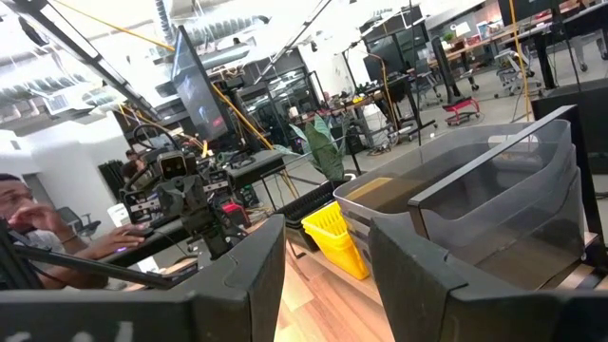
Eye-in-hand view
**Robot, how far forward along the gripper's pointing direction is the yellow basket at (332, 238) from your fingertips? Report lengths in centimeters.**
23.2 cm more.

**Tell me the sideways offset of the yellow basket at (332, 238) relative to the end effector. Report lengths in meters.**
My estimate is 0.027 m to the right.

